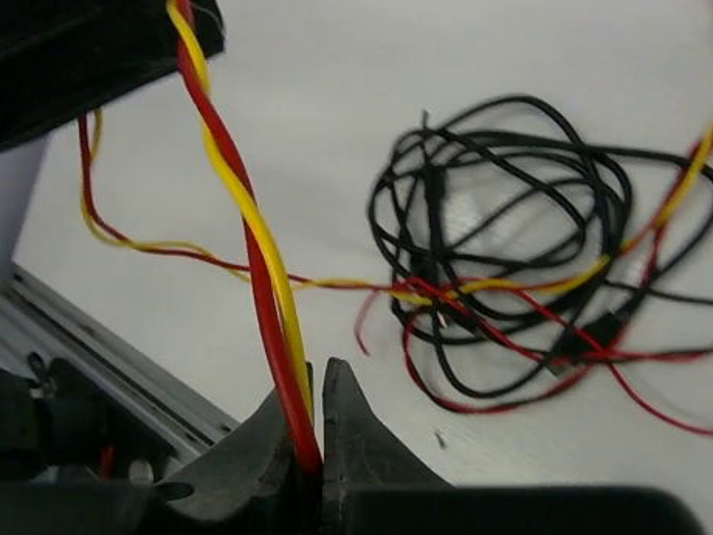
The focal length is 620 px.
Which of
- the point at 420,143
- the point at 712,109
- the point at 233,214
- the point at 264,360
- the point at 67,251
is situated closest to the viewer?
the point at 712,109

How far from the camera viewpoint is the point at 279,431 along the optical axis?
0.317ft

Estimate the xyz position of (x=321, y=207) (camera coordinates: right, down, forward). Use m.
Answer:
(-0.027, -0.046, 0.470)

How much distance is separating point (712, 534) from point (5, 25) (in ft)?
1.217

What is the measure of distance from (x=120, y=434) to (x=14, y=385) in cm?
10.3

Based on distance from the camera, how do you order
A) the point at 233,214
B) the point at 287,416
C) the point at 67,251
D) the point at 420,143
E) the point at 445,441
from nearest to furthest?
1. the point at 287,416
2. the point at 445,441
3. the point at 420,143
4. the point at 233,214
5. the point at 67,251

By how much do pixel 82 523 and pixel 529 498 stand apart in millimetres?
24

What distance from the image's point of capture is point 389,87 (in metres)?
0.454

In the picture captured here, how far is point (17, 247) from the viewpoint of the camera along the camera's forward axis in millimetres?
694

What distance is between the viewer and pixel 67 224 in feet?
2.116

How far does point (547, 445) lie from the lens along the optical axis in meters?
0.356

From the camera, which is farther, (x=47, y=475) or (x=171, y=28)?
(x=47, y=475)

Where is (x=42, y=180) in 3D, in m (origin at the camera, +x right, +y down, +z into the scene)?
(-0.354, -0.098, 0.683)

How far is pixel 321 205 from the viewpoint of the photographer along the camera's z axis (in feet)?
1.544

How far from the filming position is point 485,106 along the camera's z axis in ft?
1.313

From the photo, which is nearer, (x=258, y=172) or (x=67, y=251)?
(x=258, y=172)

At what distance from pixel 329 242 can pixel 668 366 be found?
0.241 m

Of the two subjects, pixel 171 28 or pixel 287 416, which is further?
pixel 171 28

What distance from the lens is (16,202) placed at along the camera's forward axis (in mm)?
729

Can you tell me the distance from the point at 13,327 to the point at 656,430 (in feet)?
2.118

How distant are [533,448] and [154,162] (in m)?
0.426

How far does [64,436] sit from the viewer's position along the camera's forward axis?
1.675 feet

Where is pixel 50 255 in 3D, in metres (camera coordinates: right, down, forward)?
(-0.331, -0.013, 0.652)
